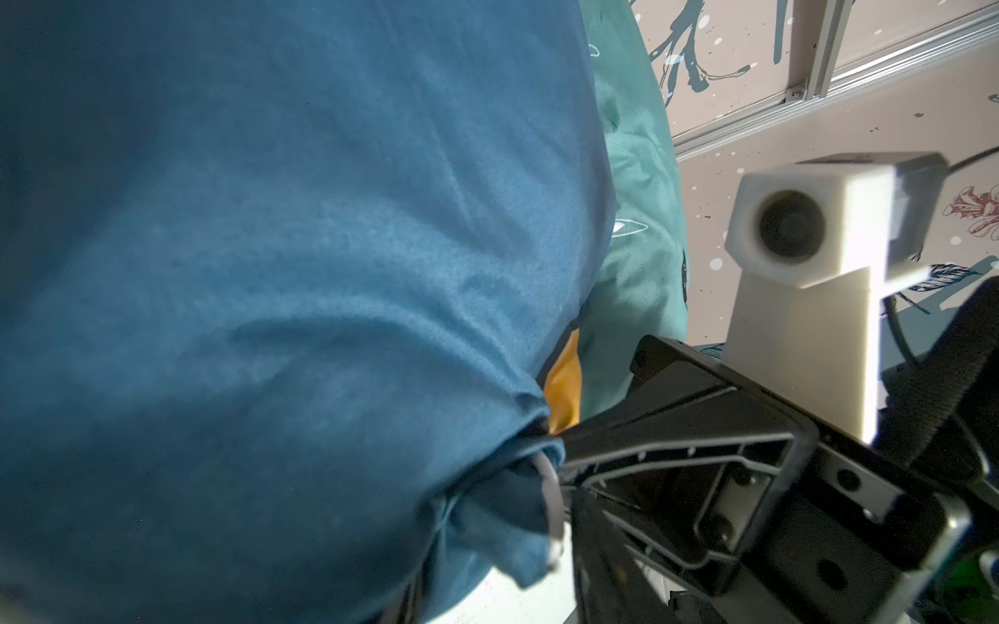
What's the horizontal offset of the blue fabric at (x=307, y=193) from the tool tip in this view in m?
left by 0.030 m
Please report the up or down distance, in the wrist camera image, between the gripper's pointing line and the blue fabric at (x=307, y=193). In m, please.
up by 0.078 m
